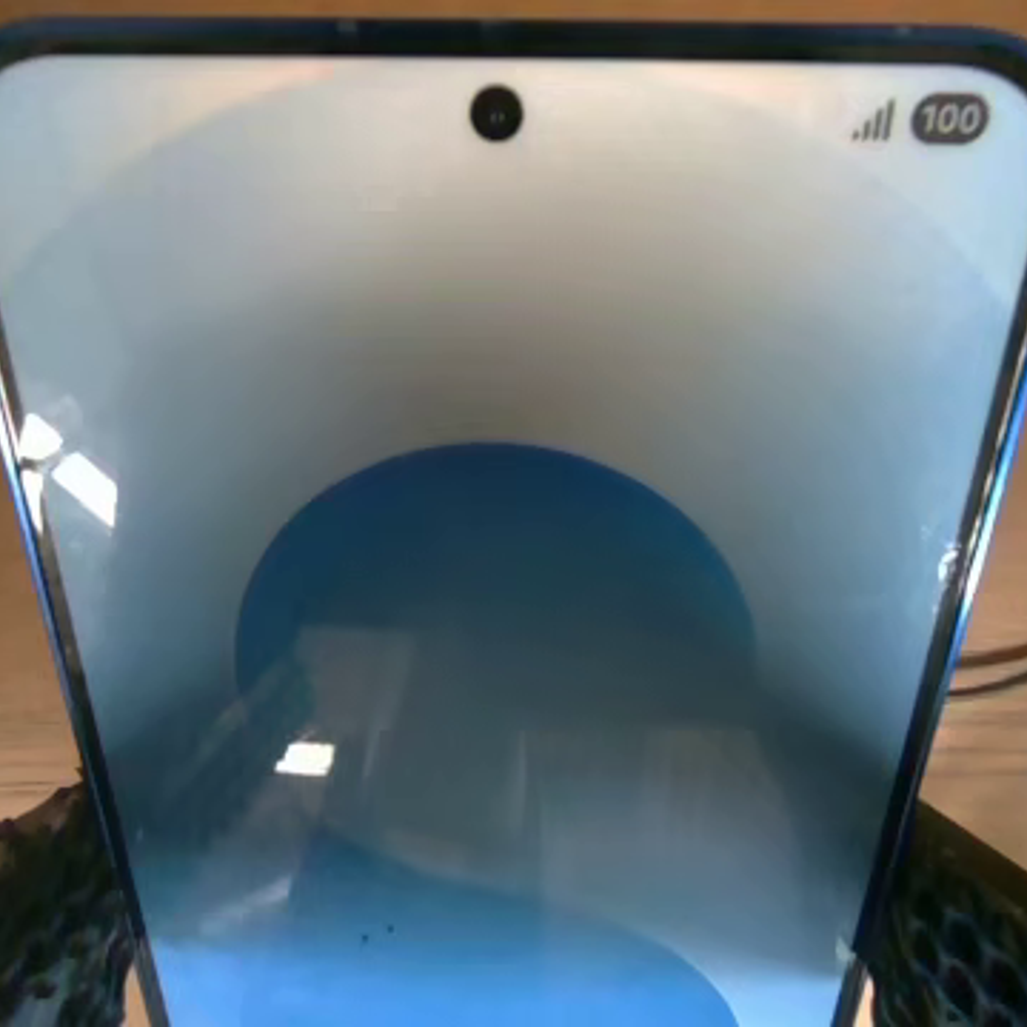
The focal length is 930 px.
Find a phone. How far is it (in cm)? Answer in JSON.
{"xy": [506, 323], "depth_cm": 7.0}
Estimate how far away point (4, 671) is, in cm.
33.1
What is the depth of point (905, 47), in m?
0.060
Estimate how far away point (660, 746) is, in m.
0.085
